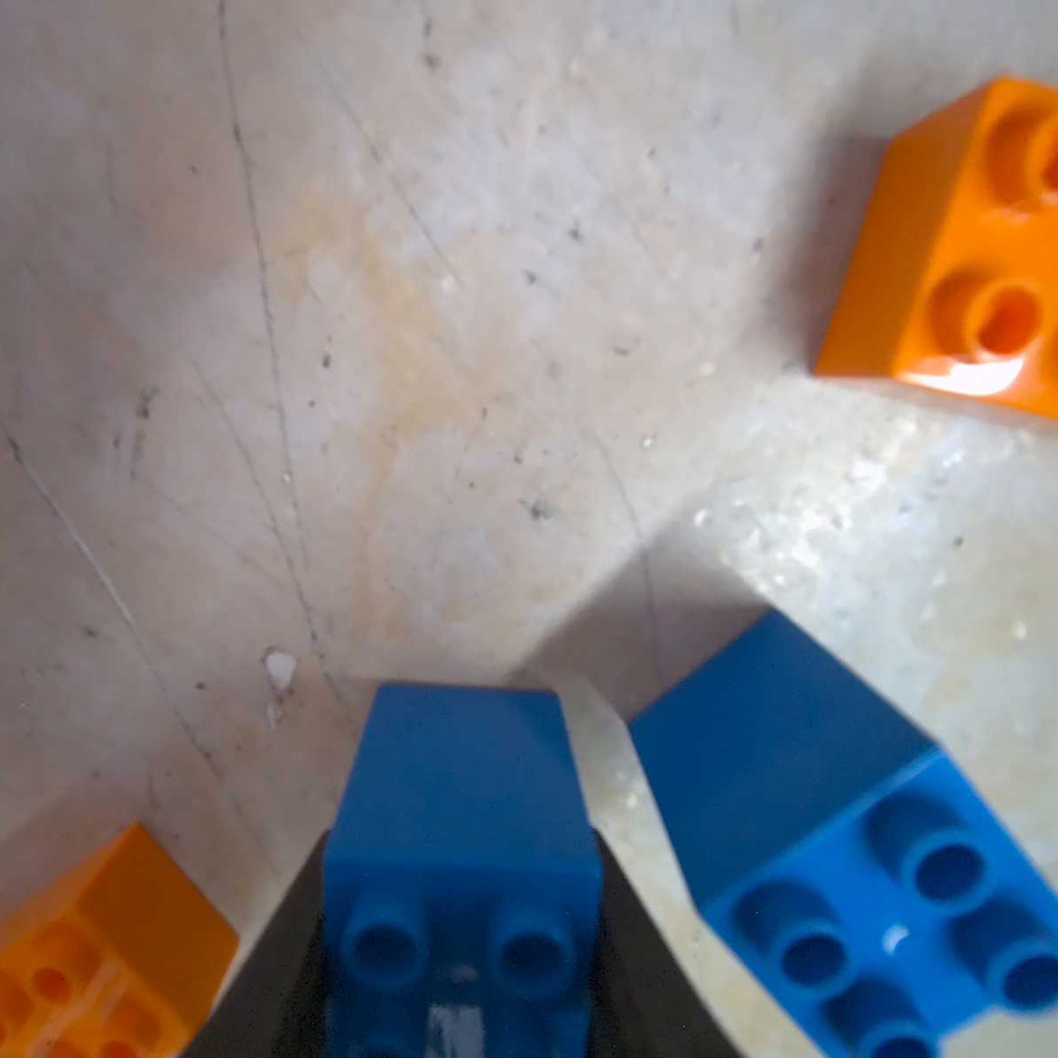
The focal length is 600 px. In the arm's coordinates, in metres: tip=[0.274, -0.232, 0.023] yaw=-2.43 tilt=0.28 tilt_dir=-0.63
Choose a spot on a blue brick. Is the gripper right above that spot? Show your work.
Blue brick: at (462, 851)
Where the gripper would land: (456, 858)
Error right in the picture ≈ 0.002 m
Error up in the picture ≈ 0.021 m
Picture right, in the arm's axes = (cos(yaw), sin(yaw)) = (cos(-2.43), sin(-2.43)) = (-0.757, -0.653)
Picture up, in the arm's axes = (-sin(yaw), cos(yaw)) = (0.653, -0.757)
Move = error right * picture right + error up * picture up = 0.002 * (-0.757, -0.653) + 0.021 * (0.653, -0.757) = (0.012, -0.017) m
New position = tip + move = (0.274, -0.232) + (0.012, -0.017) = (0.286, -0.249) m
Length of the move = sqrt(0.012^2 + (-0.017)^2) = 0.021 m
Lined up (within 0.02 m)? 0.021 >= 0.02, so no
